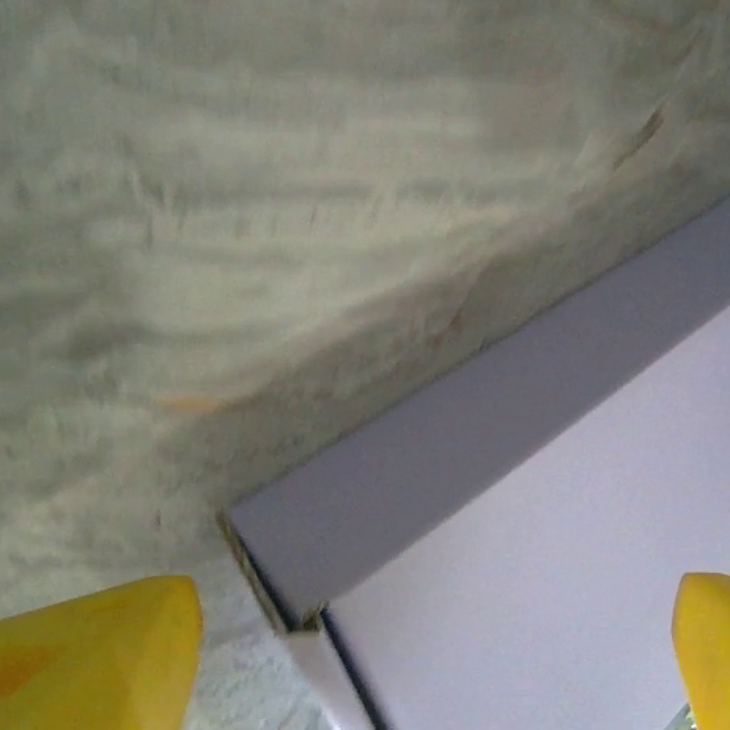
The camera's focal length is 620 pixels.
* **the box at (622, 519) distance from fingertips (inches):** 2.8
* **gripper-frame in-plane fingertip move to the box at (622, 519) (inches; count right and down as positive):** [1.8, 0.9]
